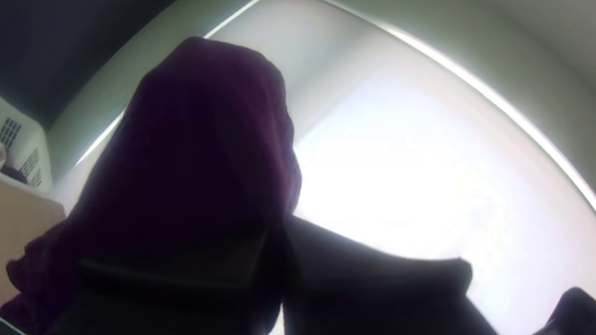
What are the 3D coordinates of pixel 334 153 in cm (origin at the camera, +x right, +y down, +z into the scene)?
(10.3, -4.0, 76.4)

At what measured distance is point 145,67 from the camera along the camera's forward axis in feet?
3.630

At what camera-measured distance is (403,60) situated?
82.8 cm

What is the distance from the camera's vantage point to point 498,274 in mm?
537

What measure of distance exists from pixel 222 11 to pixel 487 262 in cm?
143.9

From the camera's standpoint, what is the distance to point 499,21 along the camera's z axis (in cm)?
77.7

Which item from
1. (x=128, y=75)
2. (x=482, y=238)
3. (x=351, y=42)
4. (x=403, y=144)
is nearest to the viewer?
(x=482, y=238)

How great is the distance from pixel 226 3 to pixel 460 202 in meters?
1.314

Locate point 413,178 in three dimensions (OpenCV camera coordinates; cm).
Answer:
(30.6, 3.3, 68.6)

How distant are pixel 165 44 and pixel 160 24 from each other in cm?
25.3

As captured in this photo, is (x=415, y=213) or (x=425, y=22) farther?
(x=425, y=22)

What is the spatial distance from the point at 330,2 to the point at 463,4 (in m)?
0.586

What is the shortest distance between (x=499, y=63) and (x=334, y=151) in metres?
0.685

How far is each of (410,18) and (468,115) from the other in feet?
1.462

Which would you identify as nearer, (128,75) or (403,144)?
(403,144)

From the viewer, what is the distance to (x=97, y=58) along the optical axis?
3.922 ft

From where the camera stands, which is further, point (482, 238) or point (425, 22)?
point (425, 22)

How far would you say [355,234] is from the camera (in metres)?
0.675

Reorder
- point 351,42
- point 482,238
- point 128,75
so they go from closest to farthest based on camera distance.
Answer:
point 482,238 → point 351,42 → point 128,75

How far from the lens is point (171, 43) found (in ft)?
3.707

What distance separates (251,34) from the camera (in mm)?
1035

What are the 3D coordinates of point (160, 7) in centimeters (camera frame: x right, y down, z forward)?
(-80.1, -93.6, 127.8)

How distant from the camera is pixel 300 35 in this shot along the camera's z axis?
3.182ft
